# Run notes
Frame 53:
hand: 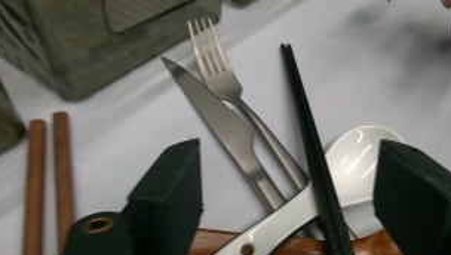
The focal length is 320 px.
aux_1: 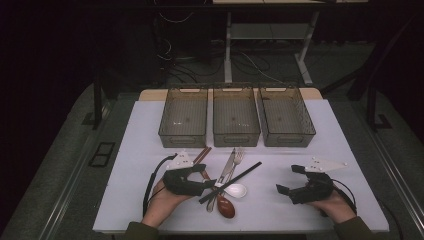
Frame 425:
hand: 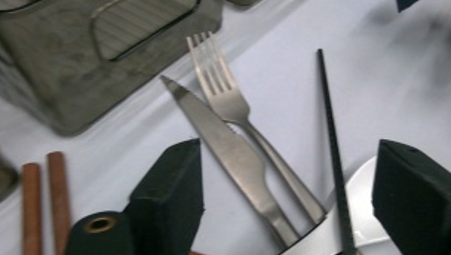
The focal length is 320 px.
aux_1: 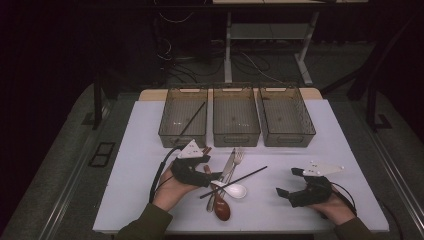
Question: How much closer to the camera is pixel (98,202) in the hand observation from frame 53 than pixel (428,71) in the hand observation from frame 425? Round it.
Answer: 9 cm

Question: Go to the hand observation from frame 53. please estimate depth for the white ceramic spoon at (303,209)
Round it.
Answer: ~15 cm

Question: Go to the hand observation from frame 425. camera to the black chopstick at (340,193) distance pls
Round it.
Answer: ~16 cm

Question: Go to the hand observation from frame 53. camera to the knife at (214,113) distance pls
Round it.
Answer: ~21 cm

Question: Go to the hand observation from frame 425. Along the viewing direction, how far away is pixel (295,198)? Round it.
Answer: ~17 cm

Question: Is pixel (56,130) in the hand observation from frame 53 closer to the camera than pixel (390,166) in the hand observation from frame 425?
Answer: no

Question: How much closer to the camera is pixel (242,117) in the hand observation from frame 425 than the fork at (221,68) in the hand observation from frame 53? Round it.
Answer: 3 cm

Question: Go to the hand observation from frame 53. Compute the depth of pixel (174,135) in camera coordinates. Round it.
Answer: ~20 cm

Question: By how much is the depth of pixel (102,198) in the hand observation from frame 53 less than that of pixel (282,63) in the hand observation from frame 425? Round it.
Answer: 8 cm

